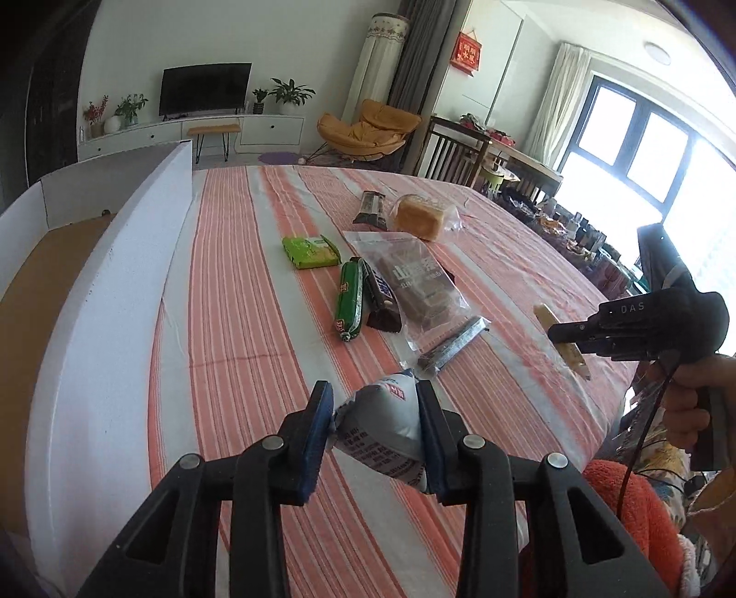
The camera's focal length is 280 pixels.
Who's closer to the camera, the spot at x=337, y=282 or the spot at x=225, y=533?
The spot at x=225, y=533
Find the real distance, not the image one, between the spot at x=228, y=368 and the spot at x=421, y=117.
2.588 meters
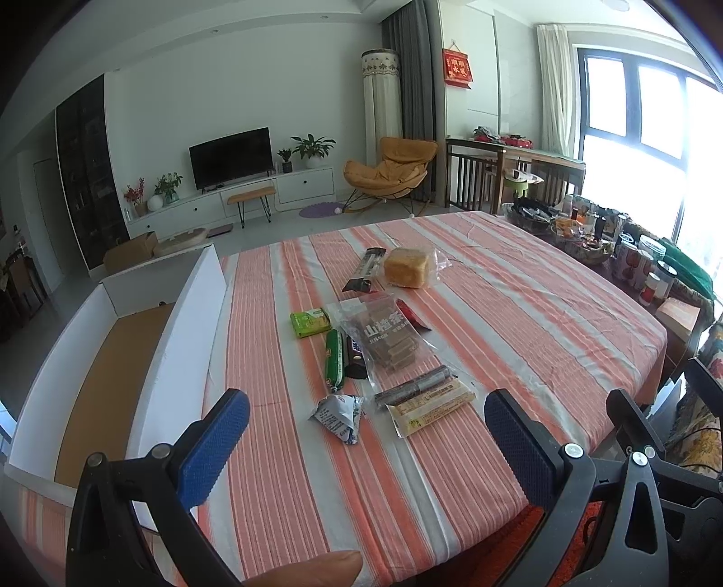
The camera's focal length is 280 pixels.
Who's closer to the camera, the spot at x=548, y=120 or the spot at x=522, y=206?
The spot at x=522, y=206
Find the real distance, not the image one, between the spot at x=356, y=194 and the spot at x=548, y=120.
2.484 meters
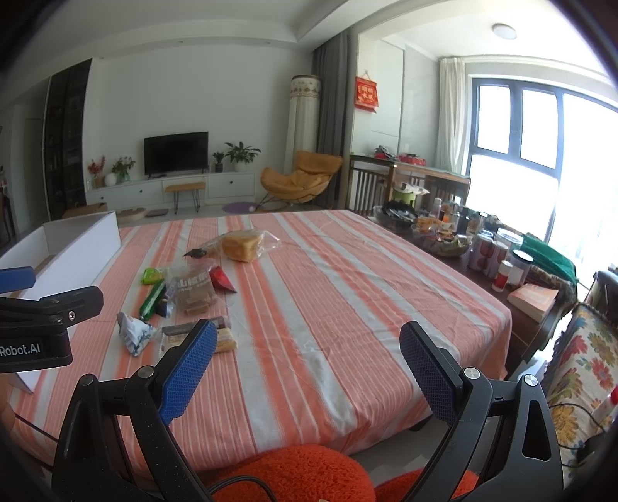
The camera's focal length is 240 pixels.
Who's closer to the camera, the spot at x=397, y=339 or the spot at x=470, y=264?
The spot at x=397, y=339
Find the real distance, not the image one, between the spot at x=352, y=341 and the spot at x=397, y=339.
0.067 meters
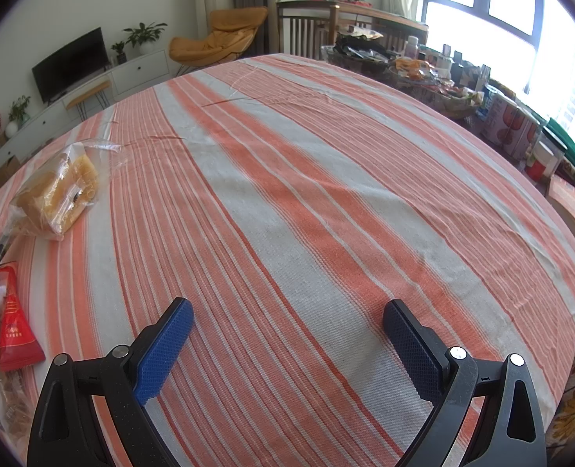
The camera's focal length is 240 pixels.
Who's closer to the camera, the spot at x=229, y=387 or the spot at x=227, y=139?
The spot at x=229, y=387
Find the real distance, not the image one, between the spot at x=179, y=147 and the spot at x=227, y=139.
0.048 meters
